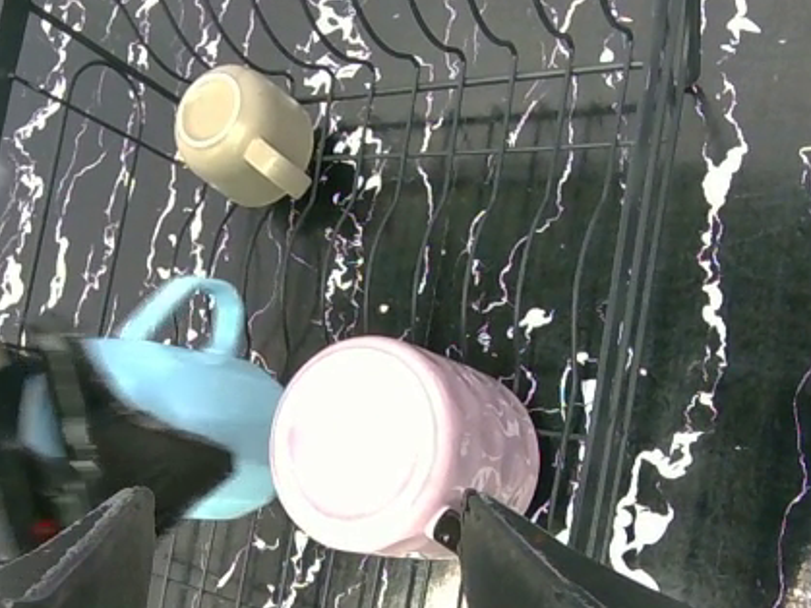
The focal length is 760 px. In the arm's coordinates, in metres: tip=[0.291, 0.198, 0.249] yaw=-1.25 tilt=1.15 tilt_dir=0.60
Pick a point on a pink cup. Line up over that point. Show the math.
Pink cup: at (401, 446)
Where the gripper would land: (584, 537)
Gap right in the image ≈ -0.037 m
Gap up in the image ≈ 0.032 m
Image right, in the arm's axes = (cos(yaw), sin(yaw)) = (cos(-1.25), sin(-1.25)) = (0.315, -0.949)
Image up, in the arm's axes = (-sin(yaw), cos(yaw)) = (0.949, 0.315)
Move = gap right * image right + gap up * image up = -0.037 * (0.315, -0.949) + 0.032 * (0.949, 0.315) = (0.019, 0.045) m
New position = tip + move = (0.291, 0.198) + (0.019, 0.045) = (0.310, 0.243) m
Length of the move = sqrt(0.019^2 + 0.045^2) = 0.049 m
Lined up to begin with (within 0.02 m)? 0.049 >= 0.02, so no
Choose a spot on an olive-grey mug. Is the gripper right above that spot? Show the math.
Olive-grey mug: at (240, 136)
Where the gripper would land: (584, 537)
Gap right in the image ≈ -0.132 m
Gap up in the image ≈ 0.203 m
Image right, in the arm's axes = (cos(yaw), sin(yaw)) = (cos(-1.25), sin(-1.25)) = (0.315, -0.949)
Image up, in the arm's axes = (-sin(yaw), cos(yaw)) = (0.949, 0.315)
Move = gap right * image right + gap up * image up = -0.132 * (0.315, -0.949) + 0.203 * (0.949, 0.315) = (0.151, 0.189) m
New position = tip + move = (0.291, 0.198) + (0.151, 0.189) = (0.442, 0.387) m
Length of the move = sqrt(0.151^2 + 0.189^2) = 0.242 m
Lined up (within 0.02 m)? 0.242 >= 0.02, so no
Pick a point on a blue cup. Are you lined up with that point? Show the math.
Blue cup: at (177, 384)
Where the gripper would land: (584, 537)
Gap right in the image ≈ -0.119 m
Gap up in the image ≈ 0.061 m
Image right, in the arm's axes = (cos(yaw), sin(yaw)) = (cos(-1.25), sin(-1.25)) = (0.315, -0.949)
Image up, in the arm's axes = (-sin(yaw), cos(yaw)) = (0.949, 0.315)
Move = gap right * image right + gap up * image up = -0.119 * (0.315, -0.949) + 0.061 * (0.949, 0.315) = (0.020, 0.132) m
New position = tip + move = (0.291, 0.198) + (0.020, 0.132) = (0.311, 0.330) m
Length of the move = sqrt(0.020^2 + 0.132^2) = 0.134 m
Lined up (within 0.02 m)? 0.134 >= 0.02, so no
